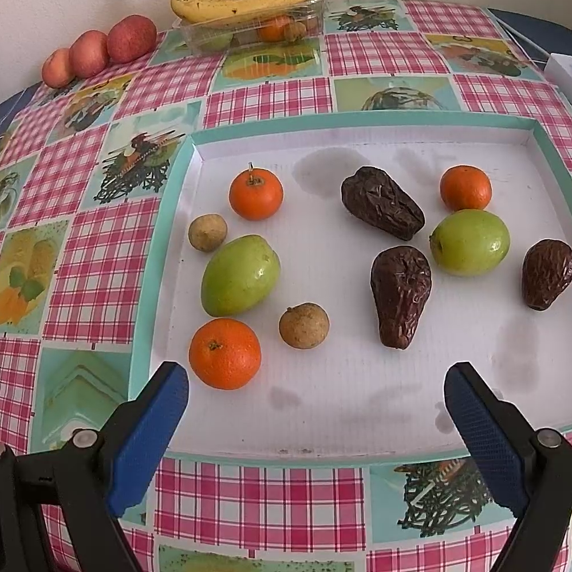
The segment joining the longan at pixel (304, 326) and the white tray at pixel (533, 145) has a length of 23.9 cm.
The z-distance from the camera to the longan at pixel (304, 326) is 18.1 cm.
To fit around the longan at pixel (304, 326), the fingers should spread 2.8 cm.
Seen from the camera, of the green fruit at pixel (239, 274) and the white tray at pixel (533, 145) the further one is the white tray.
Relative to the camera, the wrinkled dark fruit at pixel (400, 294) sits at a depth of 17.9 cm.
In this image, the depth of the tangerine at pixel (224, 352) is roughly 17.0 cm.
